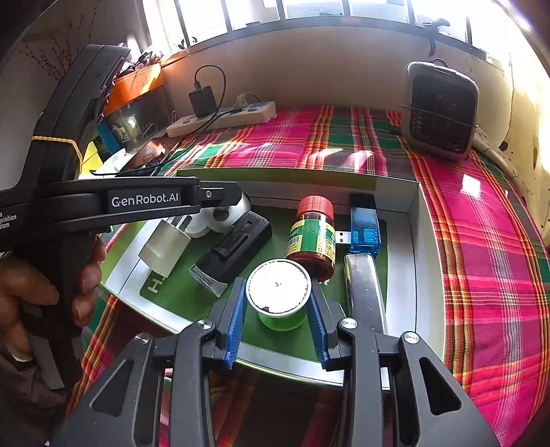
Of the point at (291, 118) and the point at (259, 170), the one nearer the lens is the point at (259, 170).
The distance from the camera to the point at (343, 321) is 0.078 m.
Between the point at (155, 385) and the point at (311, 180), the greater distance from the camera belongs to the point at (311, 180).
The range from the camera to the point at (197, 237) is 0.183 m.
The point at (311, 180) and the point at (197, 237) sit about 0.113 m from each other.
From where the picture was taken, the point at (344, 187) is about 0.166 m away.
